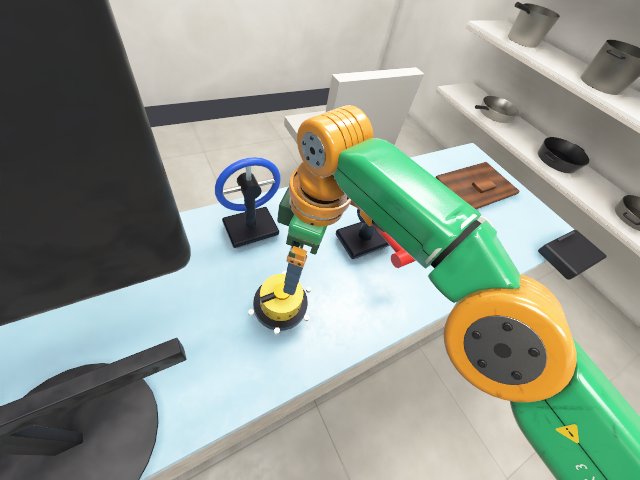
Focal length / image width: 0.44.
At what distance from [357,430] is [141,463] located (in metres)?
0.99

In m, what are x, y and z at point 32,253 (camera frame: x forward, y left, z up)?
(0.163, 0.158, -0.007)

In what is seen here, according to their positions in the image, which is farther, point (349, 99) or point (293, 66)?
point (293, 66)

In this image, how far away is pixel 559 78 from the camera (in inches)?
59.11

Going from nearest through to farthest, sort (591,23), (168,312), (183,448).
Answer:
(183,448) < (168,312) < (591,23)

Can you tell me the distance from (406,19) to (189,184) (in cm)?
238.2

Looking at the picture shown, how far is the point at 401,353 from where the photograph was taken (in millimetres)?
1487

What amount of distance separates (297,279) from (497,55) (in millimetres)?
2501

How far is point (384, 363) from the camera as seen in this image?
144.4 centimetres

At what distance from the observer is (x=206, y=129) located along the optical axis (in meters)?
2.29

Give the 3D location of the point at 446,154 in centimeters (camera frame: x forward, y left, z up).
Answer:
(120.6, -51.5, 34.8)

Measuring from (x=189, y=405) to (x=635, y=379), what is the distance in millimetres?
2260

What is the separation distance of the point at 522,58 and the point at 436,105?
1025mm

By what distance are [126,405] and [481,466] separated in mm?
1419

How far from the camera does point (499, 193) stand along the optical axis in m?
1.08

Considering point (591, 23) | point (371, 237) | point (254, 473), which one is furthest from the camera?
point (591, 23)

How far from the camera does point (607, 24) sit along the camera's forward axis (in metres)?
1.56

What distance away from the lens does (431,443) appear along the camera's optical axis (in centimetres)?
127.3

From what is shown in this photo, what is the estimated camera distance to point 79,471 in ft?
1.55

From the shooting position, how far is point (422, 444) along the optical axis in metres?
1.27

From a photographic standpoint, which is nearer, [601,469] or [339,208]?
[601,469]

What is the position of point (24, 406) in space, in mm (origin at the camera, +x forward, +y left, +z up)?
(328, 326, -184)

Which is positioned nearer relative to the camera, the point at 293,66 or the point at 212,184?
the point at 212,184
